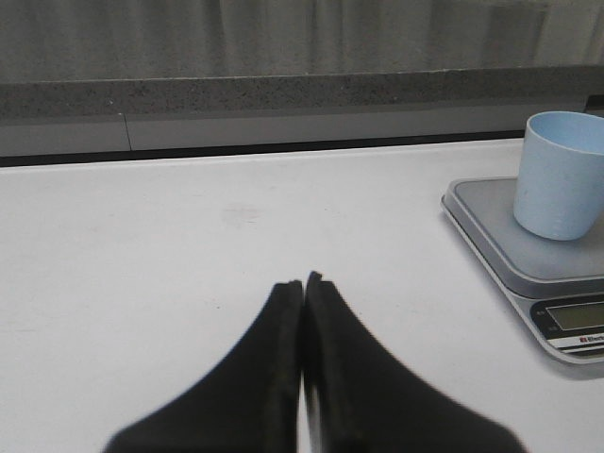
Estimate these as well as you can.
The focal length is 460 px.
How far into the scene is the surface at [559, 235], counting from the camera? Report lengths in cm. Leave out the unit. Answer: 36.3
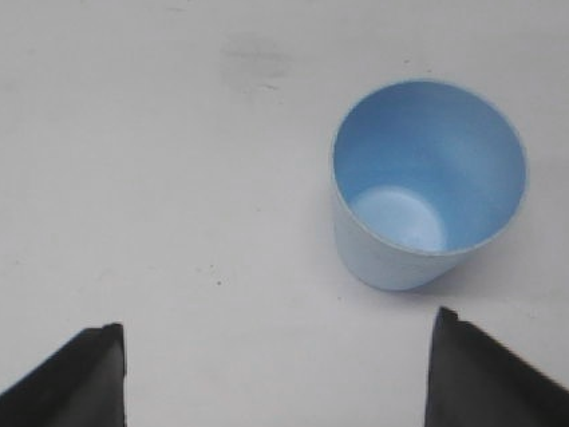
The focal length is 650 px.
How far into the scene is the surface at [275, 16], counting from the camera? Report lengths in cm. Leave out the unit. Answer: 38.0
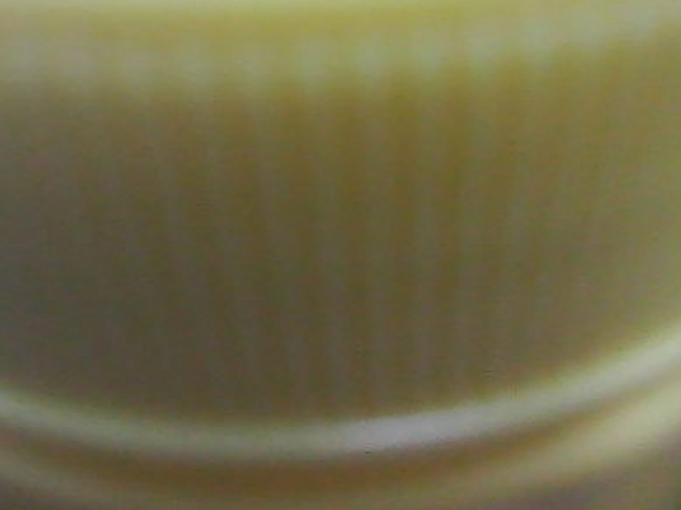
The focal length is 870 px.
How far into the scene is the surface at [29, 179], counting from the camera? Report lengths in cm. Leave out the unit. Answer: 9.3
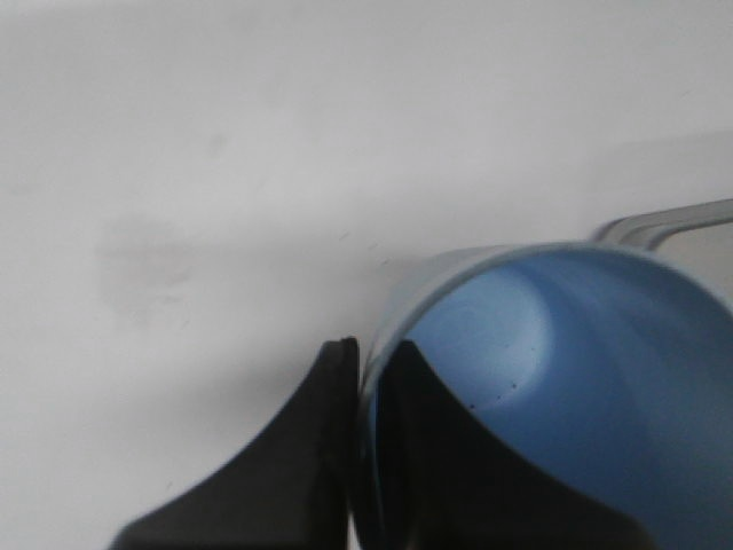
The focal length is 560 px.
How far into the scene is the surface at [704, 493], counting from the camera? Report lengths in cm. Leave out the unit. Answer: 13.2
